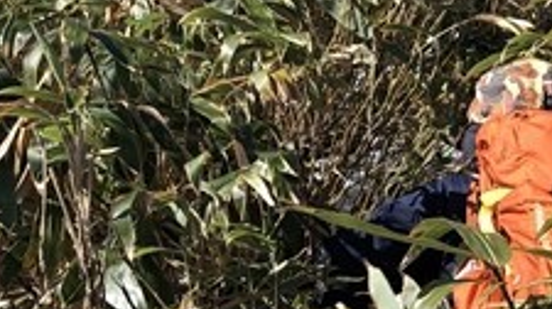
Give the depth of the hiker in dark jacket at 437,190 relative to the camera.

~15.3 feet.

